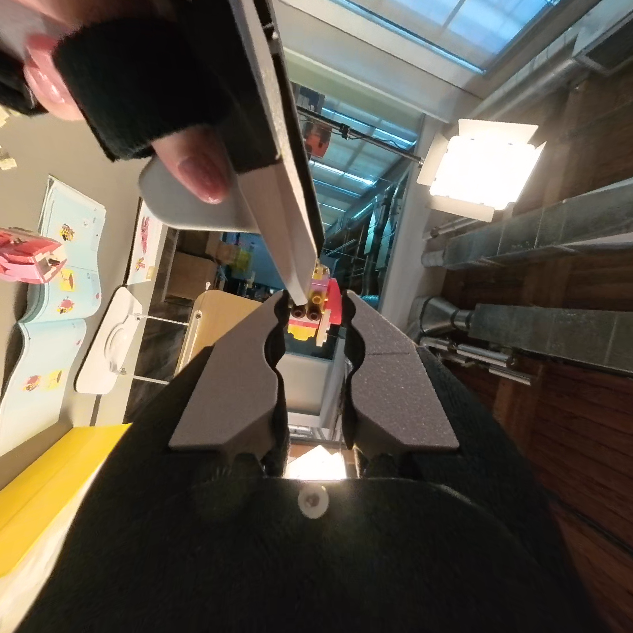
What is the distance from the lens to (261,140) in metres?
0.075

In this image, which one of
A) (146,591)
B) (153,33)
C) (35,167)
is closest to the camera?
(146,591)

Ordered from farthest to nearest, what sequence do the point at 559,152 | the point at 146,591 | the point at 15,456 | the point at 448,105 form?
the point at 448,105, the point at 559,152, the point at 15,456, the point at 146,591

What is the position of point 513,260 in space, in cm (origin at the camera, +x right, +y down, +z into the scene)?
(163.3, -46.5, 219.8)

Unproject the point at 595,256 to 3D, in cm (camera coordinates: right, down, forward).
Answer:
(221.2, -47.7, 210.7)

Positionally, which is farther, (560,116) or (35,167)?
(560,116)

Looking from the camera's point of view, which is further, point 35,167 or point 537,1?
point 537,1

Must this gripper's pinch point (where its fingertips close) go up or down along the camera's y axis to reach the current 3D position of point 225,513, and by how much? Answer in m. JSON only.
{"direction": "down", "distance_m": 0.049}

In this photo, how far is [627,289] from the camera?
1.889 metres

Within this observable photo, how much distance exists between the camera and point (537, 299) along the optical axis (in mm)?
2263

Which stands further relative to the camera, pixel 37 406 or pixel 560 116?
pixel 560 116

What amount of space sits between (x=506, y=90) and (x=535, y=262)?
160.8 centimetres

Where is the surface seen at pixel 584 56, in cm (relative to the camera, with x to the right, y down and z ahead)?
(176.7, -171.0, 175.0)

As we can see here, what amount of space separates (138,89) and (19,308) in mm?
437

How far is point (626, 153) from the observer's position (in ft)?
6.420

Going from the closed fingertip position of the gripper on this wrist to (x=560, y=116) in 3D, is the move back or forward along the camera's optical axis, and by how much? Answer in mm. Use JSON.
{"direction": "forward", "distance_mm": 2131}

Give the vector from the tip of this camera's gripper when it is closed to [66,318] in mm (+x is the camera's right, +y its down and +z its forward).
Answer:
(-387, 16, 259)

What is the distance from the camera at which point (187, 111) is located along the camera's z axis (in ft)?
0.235

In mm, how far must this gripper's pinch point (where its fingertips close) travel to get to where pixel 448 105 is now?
4126

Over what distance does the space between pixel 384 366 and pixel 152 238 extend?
0.751 meters

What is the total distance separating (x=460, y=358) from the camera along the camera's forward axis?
8.653ft

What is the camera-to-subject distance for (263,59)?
0.248ft

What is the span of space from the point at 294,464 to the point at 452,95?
13.557 feet

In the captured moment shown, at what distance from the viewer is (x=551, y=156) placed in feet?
7.594

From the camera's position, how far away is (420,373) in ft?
0.273

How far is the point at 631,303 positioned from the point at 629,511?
4.414 feet

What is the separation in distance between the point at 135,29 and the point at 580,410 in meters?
2.918
